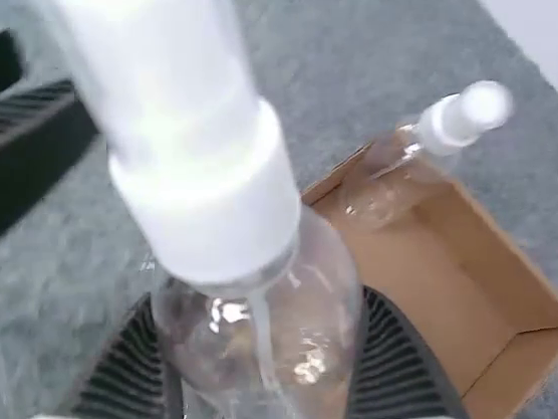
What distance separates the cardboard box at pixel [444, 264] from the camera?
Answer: 31.2cm.
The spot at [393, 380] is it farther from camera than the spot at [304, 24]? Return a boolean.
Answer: False
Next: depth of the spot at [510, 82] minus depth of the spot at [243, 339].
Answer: 29.1cm.
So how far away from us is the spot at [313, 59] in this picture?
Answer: 36.0cm.
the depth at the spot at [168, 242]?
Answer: 7.2cm.
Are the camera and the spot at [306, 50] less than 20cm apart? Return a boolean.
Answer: False
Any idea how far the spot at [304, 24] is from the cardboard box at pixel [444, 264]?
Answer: 21.9cm.
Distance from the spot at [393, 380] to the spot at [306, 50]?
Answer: 31.6cm.
